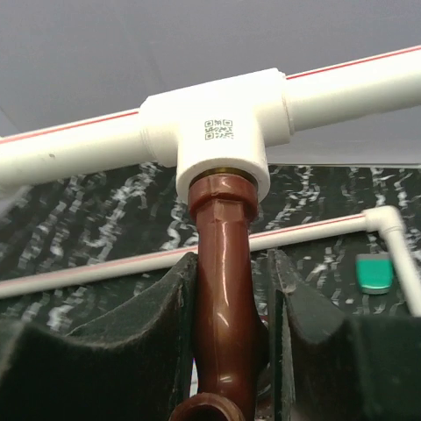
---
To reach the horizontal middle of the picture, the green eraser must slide left.
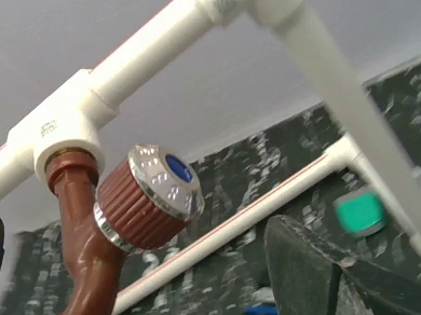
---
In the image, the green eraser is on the right.
